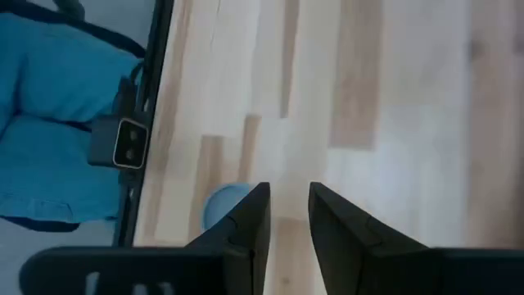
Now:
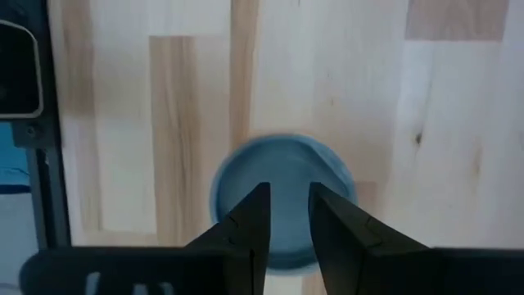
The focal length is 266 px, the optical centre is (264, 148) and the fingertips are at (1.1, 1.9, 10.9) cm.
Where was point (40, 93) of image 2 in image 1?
[143, 157]
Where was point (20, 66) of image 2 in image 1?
[140, 144]
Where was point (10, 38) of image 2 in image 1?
[137, 130]
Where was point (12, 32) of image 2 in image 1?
[138, 127]
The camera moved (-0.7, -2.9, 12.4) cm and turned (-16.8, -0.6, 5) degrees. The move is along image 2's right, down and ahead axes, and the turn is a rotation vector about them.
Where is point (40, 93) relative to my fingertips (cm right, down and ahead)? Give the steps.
In image 1: (143, 157)
Lens distortion: small
Corrected for the turn = (143, 157) rotated by (16.8, 0.6, -5) degrees = (141, 89)
Disparity in x = 141 − 40 = 101 px
Pixels from centre = 141 − 264 = -123 px
Depth = (focal length × move right − pixels from centre × move ahead) ÷ disparity = (266 × (-0.7) − (-123) × 12.4) ÷ 101 = (-186.2 − (-1525.2)) ÷ 101 = 1339 ÷ 101 = 13.3 cm
Right of the camera ≈ -11.4 cm
Down from the camera ≈ -2.8 cm
Offset = (right, down, depth) − fingertips = (-11.4, -2.8, 13.3) − (1.1, 1.9, 10.9) = (-12.5, -4.7, 2.4) cm
Between the fingers? no
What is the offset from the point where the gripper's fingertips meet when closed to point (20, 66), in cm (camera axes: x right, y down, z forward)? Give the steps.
In image 1: (140, 144)
Lens distortion: small
Corrected for the turn = (140, 144) rotated by (16.8, 0.6, -5) degrees = (135, 75)
Disparity in x = 135 − 20 = 115 px
Pixels from centre = 135 − 264 = -129 px
Depth = (focal length × move right − pixels from centre × move ahead) ÷ disparity = (266 × (-0.7) − (-129) × 12.4) ÷ 115 = (-186.2 − (-1599.6)) ÷ 115 = 1413.4 ÷ 115 = 12.3 cm
Right of the camera = (x − centre x) × depth ÷ focal length = (20 − 264) × 12.3 ÷ 266 = -11.3 cm
Down from the camera = (y − centre y) × depth ÷ focal length = (66 − 148) × 12.3 ÷ 266 = -3.8 cm
Offset = (right, down, depth) − fingertips = (-11.3, -3.8, 12.3) − (1.1, 1.9, 10.9) = (-12.4, -5.7, 1.4) cm
Between the fingers? no
